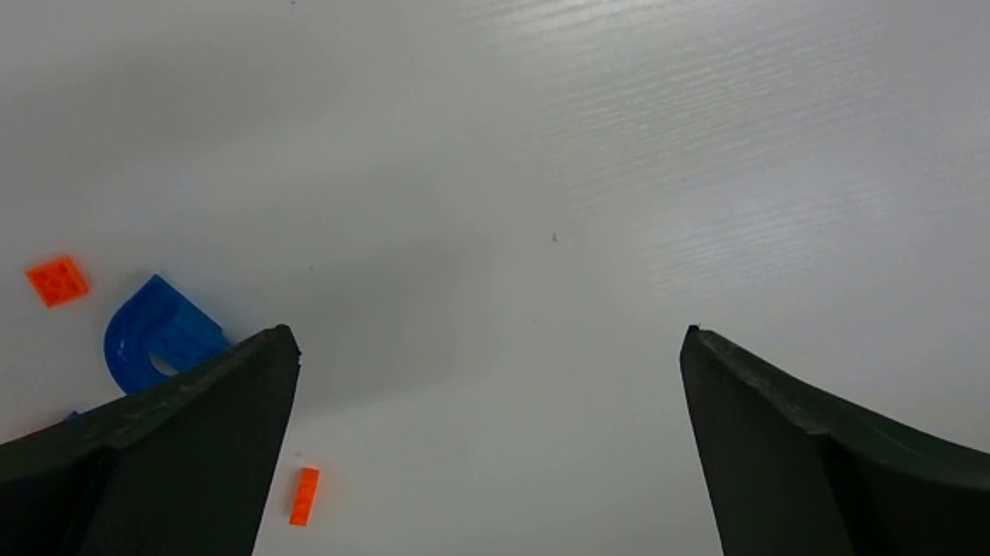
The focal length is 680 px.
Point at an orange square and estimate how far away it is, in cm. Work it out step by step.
Position in the image: (59, 281)
Opposite edges: (37, 292), (80, 270)
Apparent size = sqrt((80 - 37)^2 + (292 - 270)^2) = 48 px
Real size ≈ 1.9 cm
Depth = focal length * real size / apparent size = 680 * 1.9 / 48 = 26.9 cm
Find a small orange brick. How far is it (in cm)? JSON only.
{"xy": [309, 475], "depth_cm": 29.5}
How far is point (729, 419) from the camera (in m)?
0.118
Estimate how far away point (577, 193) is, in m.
0.277
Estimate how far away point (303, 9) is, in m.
0.240
